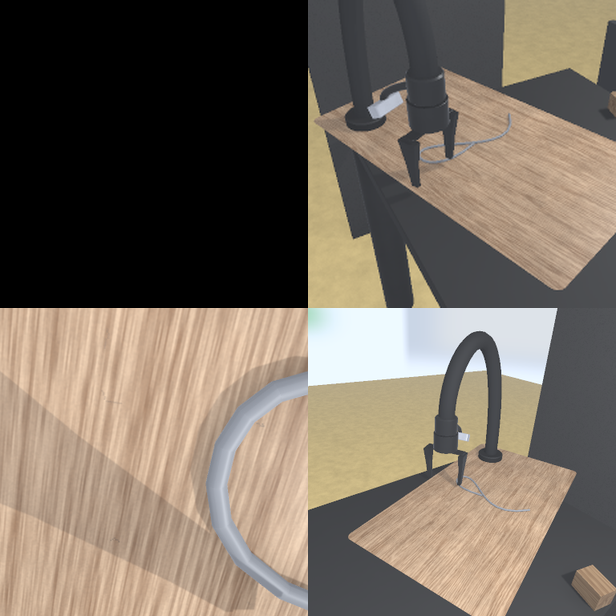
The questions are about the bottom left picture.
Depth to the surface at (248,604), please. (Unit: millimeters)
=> 141 millimeters.
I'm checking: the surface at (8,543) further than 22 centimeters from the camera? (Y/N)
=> N.
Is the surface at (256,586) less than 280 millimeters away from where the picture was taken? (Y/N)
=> Y.
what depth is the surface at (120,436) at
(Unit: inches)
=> 4.7 inches.
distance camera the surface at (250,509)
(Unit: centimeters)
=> 12.9 centimeters.
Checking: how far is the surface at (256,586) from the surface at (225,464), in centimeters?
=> 4.2 centimeters.
